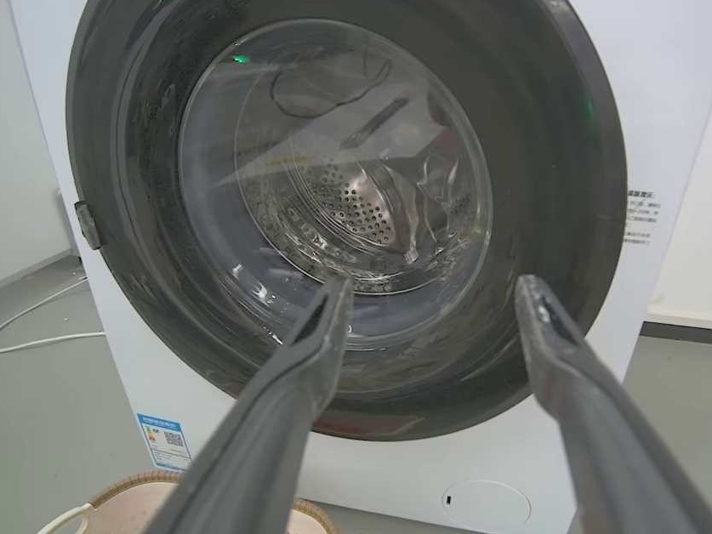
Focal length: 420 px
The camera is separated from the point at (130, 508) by 21.4 in.
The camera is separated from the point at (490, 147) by 12.2 in.
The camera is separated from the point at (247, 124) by 16.6 in.
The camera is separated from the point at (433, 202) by 16.2 in.
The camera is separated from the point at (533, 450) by 18.1 in.
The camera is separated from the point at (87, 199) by 17.7 in.
